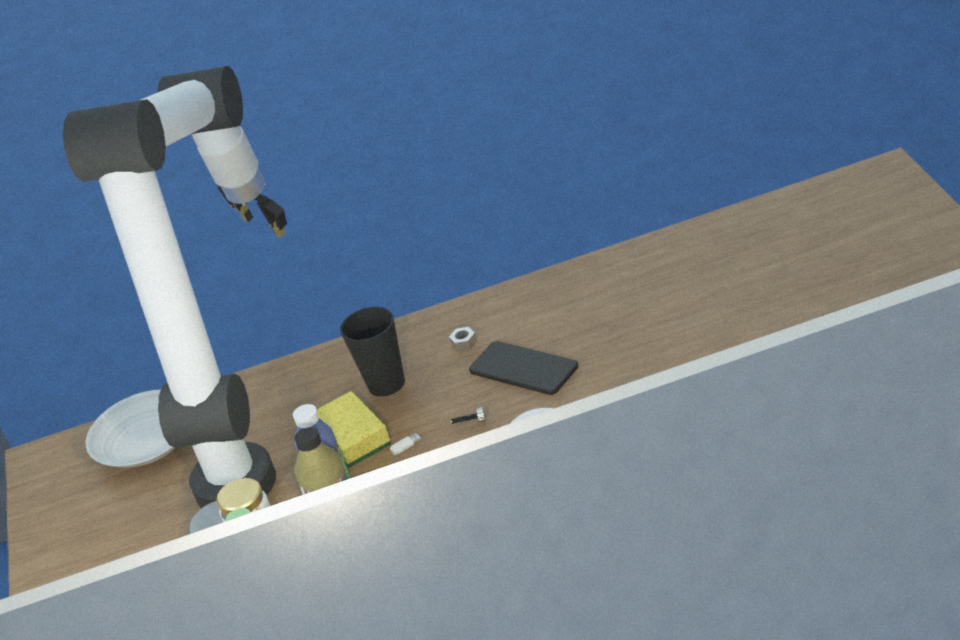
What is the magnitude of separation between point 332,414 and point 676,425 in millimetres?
696

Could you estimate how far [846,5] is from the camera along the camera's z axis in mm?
4414

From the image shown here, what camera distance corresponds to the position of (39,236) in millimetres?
4384

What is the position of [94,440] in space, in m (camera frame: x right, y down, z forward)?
(-0.541, 0.169, 2.327)

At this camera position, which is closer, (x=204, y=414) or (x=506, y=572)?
(x=506, y=572)

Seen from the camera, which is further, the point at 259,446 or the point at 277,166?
the point at 277,166

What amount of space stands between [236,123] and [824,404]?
970mm

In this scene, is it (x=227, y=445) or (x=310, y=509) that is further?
(x=227, y=445)

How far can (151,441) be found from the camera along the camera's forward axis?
232.8 centimetres

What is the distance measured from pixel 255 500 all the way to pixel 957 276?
2.823 ft

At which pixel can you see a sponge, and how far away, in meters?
[354, 428], 2.202 meters

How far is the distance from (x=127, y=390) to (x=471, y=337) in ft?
5.283

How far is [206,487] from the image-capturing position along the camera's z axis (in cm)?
217.1

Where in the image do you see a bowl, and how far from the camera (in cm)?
(129, 433), 235.4 cm

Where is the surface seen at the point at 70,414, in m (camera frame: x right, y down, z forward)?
(-0.917, 0.212, 3.713)

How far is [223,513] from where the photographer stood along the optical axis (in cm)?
200.5

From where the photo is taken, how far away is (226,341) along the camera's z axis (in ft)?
12.485

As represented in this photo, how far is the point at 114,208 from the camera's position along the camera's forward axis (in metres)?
1.973

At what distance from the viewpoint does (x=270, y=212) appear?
2.417 m
